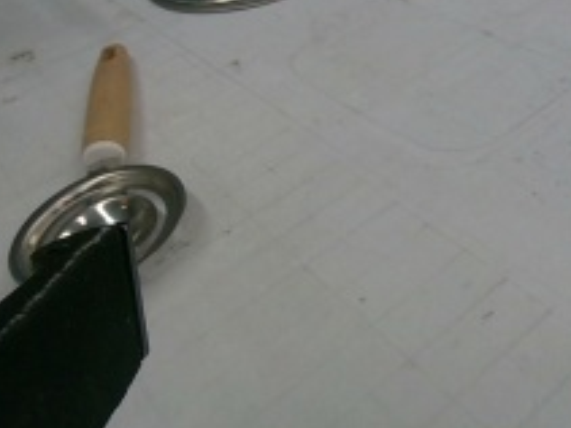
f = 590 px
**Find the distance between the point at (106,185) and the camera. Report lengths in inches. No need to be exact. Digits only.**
11

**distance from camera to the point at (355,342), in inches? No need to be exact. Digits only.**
8

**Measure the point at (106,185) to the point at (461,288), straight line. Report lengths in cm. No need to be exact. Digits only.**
16

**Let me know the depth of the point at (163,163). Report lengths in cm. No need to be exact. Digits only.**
29

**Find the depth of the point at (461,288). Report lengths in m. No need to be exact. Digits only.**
0.21

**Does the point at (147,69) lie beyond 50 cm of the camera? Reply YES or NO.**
NO

